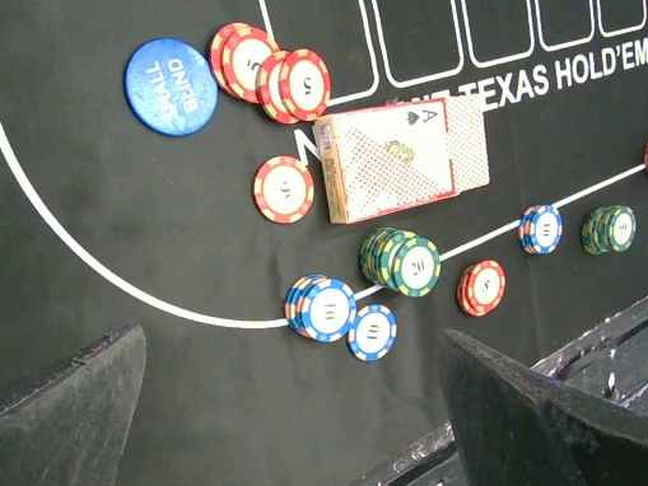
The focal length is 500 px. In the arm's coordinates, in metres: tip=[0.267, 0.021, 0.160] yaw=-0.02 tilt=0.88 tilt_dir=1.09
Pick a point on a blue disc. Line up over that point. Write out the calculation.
Blue disc: at (169, 85)
Where the gripper would land: (167, 285)
Gap right in the image ≈ 0.001 m
Gap up in the image ≈ 0.106 m
Image right, in the arm's axes = (cos(yaw), sin(yaw)) = (cos(-0.02), sin(-0.02)) = (1.000, -0.020)
Image up, in the arm's axes = (-sin(yaw), cos(yaw)) = (0.020, 1.000)
Move = gap right × image right + gap up × image up = 0.001 × (1.000, -0.020) + 0.106 × (0.020, 1.000) = (0.003, 0.106) m
Goal = tip + move = (0.267, 0.021) + (0.003, 0.106) = (0.270, 0.127) m
Distance to move = √(0.003² + 0.106²) = 0.106 m
Lined up before moving (within 0.02 m)? 0.106 ≥ 0.02, so no
